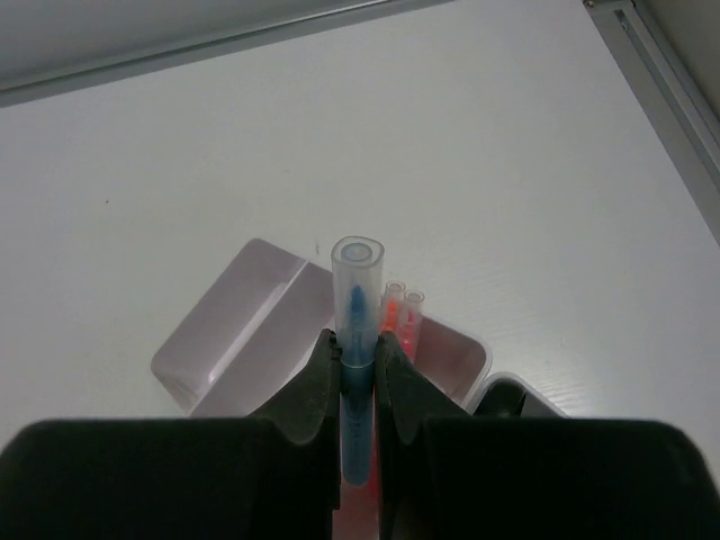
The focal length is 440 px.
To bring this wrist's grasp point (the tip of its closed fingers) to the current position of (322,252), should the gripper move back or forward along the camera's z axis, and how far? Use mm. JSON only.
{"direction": "forward", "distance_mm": 171}

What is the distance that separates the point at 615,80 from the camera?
0.352 metres

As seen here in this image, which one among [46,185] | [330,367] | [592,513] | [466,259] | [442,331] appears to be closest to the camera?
[592,513]

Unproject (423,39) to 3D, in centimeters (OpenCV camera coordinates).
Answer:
(5.1, -20.4, 38.5)

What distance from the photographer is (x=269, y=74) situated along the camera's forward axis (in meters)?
0.387

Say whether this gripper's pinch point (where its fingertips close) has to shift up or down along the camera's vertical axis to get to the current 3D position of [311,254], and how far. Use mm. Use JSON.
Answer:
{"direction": "up", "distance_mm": 36}

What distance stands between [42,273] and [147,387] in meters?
0.133

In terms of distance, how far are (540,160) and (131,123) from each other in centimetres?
34.3

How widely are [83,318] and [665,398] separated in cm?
39.3

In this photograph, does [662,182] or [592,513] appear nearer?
[592,513]

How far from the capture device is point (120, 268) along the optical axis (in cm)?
33.1

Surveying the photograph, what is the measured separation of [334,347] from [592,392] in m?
0.214

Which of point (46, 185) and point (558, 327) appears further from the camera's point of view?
point (46, 185)

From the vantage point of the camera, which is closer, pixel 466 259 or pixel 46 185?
pixel 466 259

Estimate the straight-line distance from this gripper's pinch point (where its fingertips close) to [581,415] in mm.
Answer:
187

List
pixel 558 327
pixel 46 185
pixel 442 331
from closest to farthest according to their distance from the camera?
1. pixel 442 331
2. pixel 558 327
3. pixel 46 185

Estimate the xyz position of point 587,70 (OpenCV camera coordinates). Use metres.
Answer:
(0.182, -0.166, 0.358)

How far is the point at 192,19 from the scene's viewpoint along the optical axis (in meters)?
0.434

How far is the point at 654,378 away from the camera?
10.62 inches

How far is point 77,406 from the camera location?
0.296 metres

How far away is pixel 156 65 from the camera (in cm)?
41.5

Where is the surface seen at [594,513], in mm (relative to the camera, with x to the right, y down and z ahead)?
(16, 16, 30)

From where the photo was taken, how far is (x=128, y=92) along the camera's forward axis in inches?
15.58

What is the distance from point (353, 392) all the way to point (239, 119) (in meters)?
0.320

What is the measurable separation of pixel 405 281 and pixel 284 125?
0.559ft

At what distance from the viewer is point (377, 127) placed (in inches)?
14.01

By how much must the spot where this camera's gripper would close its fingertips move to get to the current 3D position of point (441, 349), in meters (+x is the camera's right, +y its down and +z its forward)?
(0.032, 0.007, 0.026)
